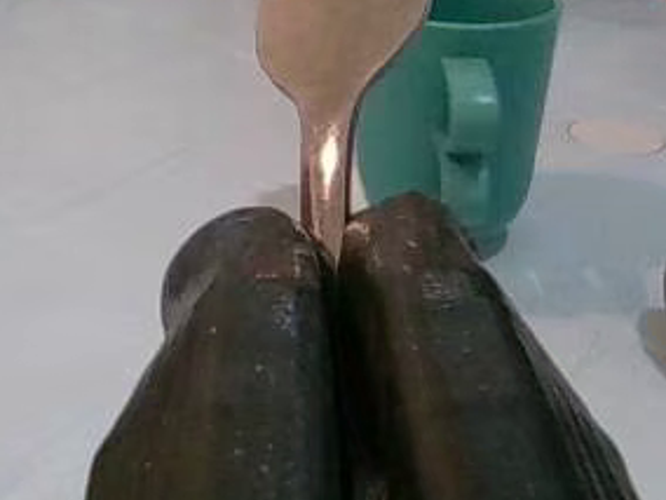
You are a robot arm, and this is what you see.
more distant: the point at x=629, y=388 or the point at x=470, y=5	point at x=470, y=5
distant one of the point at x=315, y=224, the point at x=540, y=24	point at x=540, y=24
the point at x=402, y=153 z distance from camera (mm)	329
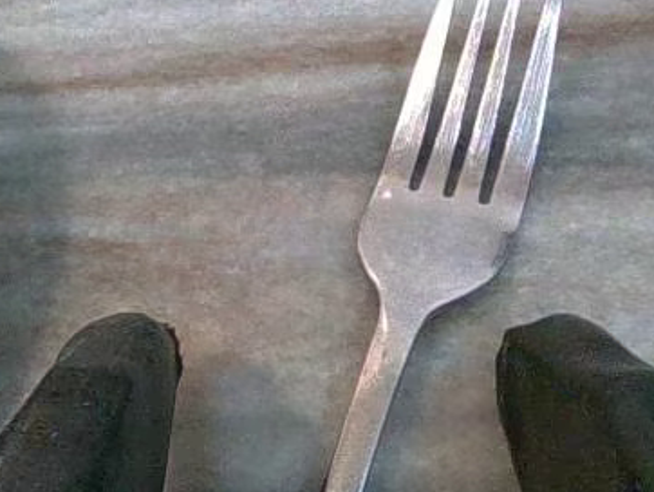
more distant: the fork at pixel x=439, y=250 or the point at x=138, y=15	point at x=138, y=15
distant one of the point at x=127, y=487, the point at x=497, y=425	point at x=497, y=425
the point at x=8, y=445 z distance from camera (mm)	63
